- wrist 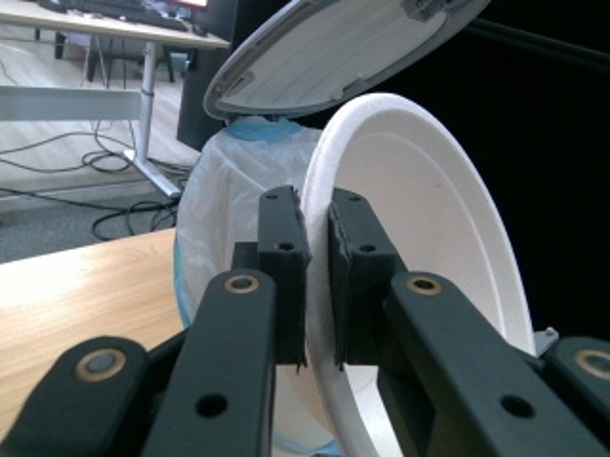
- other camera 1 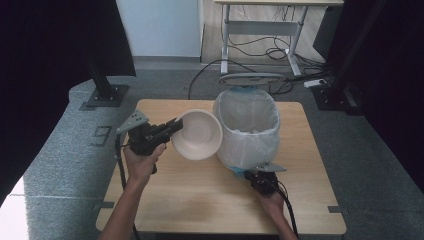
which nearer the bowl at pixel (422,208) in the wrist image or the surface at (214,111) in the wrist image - the bowl at pixel (422,208) in the wrist image
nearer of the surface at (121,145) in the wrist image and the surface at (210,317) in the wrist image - the surface at (210,317) in the wrist image
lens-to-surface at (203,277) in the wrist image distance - 31.9 cm
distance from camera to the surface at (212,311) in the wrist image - 6.8 cm
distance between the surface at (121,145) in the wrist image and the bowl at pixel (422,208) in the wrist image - 242.6 cm
